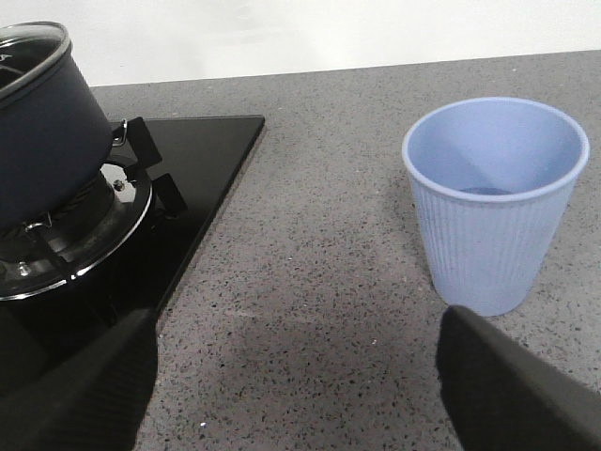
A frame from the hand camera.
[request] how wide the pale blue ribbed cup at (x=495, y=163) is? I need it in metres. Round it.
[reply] 0.08 metres
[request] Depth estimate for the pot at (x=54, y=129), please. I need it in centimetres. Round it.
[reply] 32 centimetres
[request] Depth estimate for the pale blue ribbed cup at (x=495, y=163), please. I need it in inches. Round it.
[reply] 11 inches
